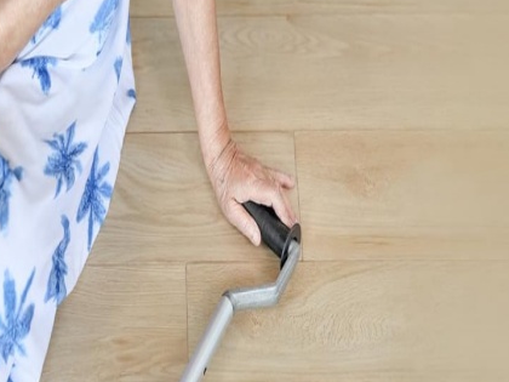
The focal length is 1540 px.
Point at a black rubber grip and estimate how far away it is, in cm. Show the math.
Position in the image: (273, 229)
Opposite edges: (250, 201), (287, 255)
Apparent size = √((287 − 250)² + (255 − 201)²) = 65 px
Actual size ≈ 7.5 cm
Depth = focal length × actual size / apparent size = 1540 × 7.5 / 65 = 177.7 cm
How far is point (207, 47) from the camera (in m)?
1.738
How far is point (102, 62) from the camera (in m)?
1.782
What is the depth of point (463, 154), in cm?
190.4
